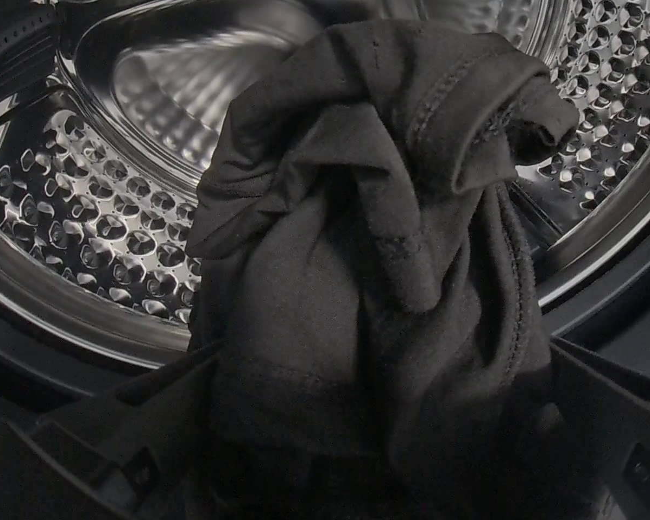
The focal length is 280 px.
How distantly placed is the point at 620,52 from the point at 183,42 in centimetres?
38.0

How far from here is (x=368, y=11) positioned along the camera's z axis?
6.68 inches

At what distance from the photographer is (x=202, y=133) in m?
0.26

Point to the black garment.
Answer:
(372, 251)

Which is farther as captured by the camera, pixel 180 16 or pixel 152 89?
pixel 152 89

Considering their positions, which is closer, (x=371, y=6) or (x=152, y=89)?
(x=371, y=6)

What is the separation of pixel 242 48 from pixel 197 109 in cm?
7.7

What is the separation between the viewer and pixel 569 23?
0.14 metres

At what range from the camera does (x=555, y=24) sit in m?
0.16

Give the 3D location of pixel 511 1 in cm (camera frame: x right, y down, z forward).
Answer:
(18.2, -25.9, 16.6)

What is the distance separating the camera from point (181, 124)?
0.804ft

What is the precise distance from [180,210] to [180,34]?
0.497ft

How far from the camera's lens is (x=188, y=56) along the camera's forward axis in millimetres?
193

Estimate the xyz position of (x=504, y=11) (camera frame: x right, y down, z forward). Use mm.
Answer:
(177, -251, 177)

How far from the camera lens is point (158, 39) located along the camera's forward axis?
0.18 m

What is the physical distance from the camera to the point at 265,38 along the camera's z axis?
0.612 ft

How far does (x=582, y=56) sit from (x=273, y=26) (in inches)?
11.48
